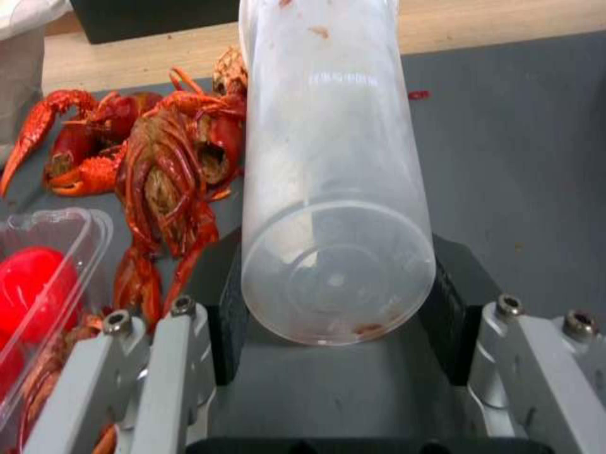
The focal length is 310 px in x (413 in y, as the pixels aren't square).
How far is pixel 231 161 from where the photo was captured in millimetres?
177

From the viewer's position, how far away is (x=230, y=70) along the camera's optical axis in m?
0.222

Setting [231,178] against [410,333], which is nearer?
[410,333]

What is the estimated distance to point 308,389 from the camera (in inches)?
4.20

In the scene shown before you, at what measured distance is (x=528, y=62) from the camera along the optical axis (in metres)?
0.231

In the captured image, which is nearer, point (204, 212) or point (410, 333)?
point (410, 333)

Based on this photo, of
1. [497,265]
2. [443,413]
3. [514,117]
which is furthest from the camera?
[514,117]

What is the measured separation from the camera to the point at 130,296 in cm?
12.9

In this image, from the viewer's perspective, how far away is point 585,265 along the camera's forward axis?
12.1 cm

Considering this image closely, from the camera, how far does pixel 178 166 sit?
0.508 feet

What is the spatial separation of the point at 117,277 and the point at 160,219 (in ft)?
0.087

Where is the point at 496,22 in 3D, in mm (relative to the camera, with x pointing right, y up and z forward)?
(186, 149, 291)

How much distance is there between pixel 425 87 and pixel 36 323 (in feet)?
0.801

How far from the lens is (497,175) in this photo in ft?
0.522

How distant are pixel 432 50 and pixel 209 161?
0.213 m

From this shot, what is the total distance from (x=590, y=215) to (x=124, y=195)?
0.217 m

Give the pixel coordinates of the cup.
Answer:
(335, 188)

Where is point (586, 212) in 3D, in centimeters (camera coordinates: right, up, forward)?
(12.8, 0.5, 13.7)
